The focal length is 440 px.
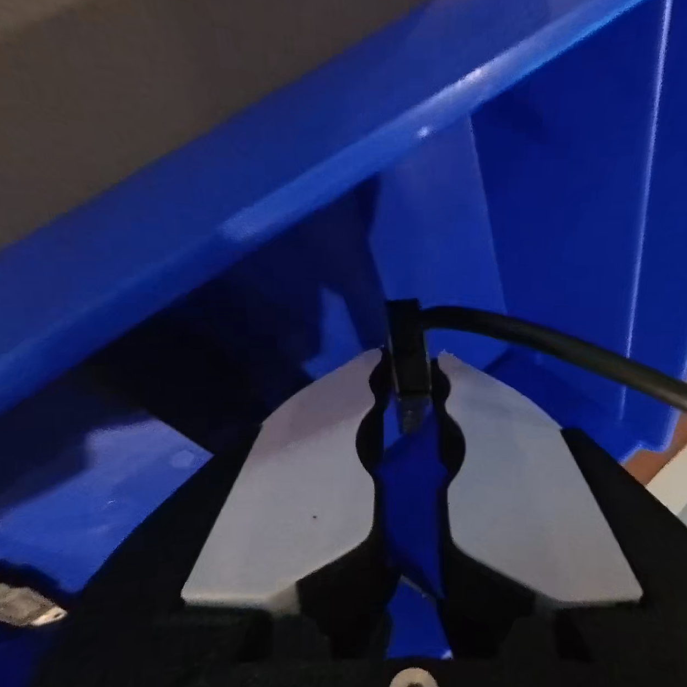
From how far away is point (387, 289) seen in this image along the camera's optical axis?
0.668 ft

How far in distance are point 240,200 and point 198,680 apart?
0.196ft

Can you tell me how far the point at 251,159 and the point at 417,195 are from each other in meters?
0.12

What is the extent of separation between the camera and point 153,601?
0.06 meters

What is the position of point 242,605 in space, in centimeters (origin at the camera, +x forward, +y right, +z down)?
(6.1, -1.3, 3.6)

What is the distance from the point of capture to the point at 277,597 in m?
0.06

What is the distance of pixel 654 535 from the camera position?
0.06 metres

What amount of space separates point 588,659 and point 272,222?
0.07m

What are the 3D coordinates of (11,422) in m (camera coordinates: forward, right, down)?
(0.161, -0.104, 0.027)

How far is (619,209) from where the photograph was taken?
0.15 m

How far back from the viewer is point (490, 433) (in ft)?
0.29

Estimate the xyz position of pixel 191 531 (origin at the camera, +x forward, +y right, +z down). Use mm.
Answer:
(74, -24, 31)

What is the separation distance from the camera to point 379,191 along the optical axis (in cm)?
18.2

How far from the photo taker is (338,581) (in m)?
0.06

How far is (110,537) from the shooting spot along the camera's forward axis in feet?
0.65

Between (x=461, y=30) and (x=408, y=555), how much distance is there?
0.706 feet
